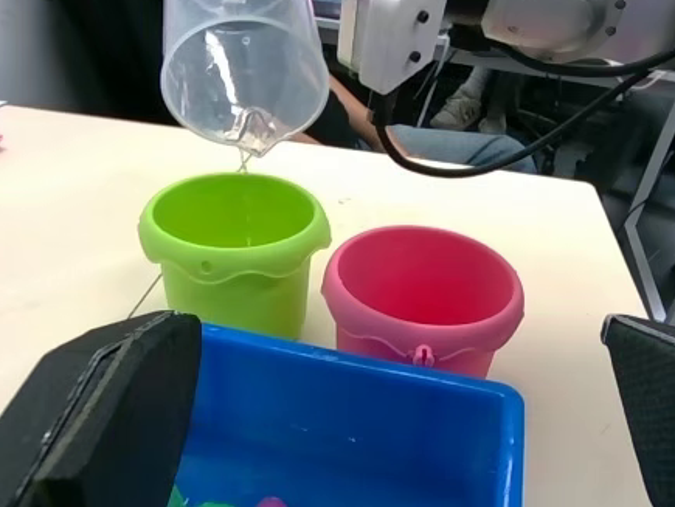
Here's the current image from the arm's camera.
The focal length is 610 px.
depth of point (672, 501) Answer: 75 mm
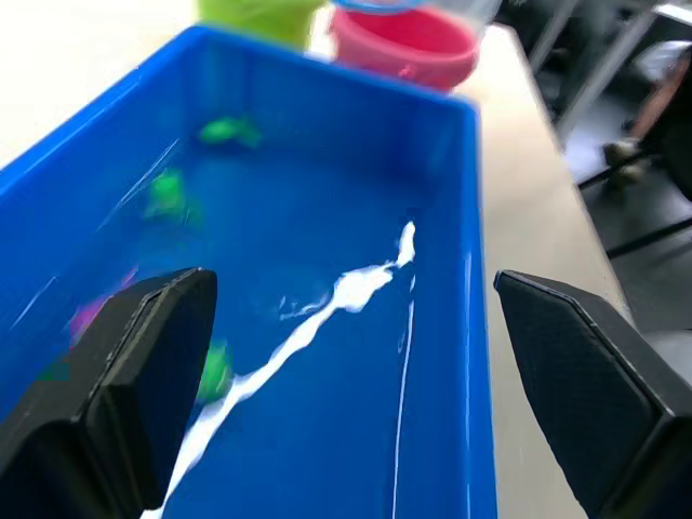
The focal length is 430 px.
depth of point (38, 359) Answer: 163 mm
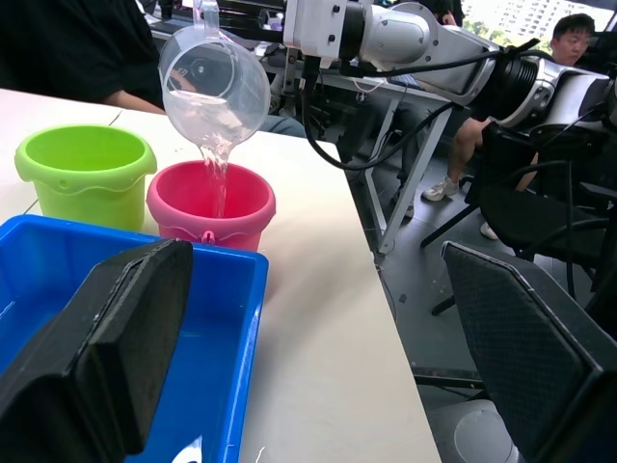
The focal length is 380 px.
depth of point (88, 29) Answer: 852 mm
